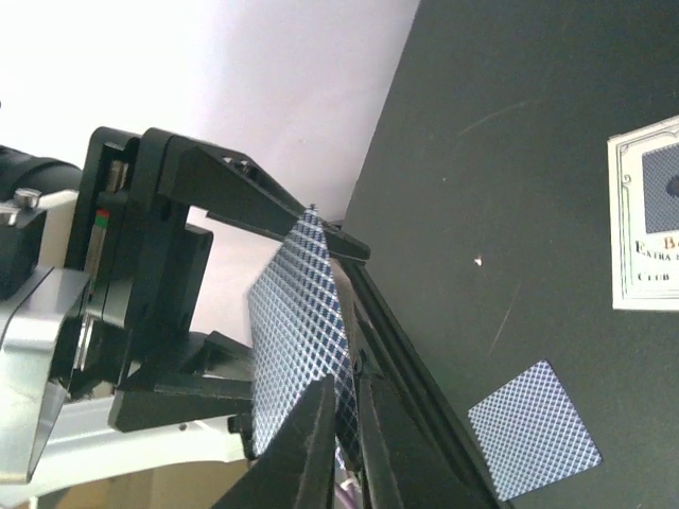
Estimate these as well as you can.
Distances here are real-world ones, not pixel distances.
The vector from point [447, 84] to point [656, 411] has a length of thirty centimetres.
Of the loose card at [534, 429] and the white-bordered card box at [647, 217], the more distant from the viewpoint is the loose card.
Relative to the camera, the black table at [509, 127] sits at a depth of thirty-one centimetres.
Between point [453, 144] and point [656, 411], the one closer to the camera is point [656, 411].
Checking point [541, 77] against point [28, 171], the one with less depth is point [28, 171].
